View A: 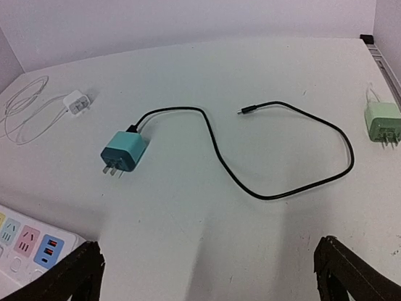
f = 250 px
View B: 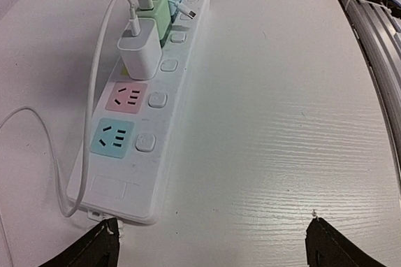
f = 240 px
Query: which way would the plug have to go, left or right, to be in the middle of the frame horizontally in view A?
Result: Right
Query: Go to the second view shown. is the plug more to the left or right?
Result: Left
